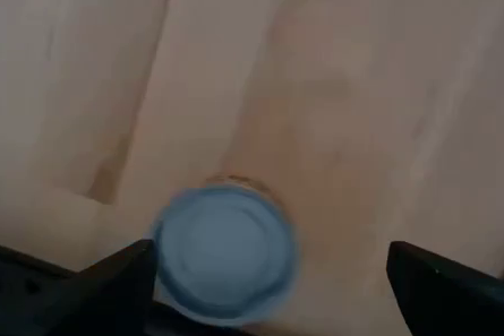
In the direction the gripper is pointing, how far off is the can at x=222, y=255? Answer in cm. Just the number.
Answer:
4.7
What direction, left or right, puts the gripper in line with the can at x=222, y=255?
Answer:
left
